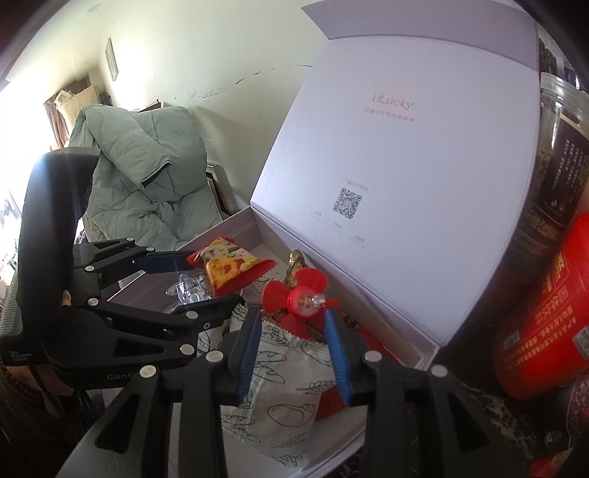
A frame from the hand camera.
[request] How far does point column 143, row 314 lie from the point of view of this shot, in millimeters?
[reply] ~100 millimeters
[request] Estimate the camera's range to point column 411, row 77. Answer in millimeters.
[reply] ~116 millimeters
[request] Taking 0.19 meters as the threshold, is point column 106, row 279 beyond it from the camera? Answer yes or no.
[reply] no
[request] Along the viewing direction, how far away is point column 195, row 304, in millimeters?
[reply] ~130 millimeters
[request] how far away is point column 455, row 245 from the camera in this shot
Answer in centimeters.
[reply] ~10.7 centimeters
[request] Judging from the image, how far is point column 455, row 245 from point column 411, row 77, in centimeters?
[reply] ~13.1 centimeters
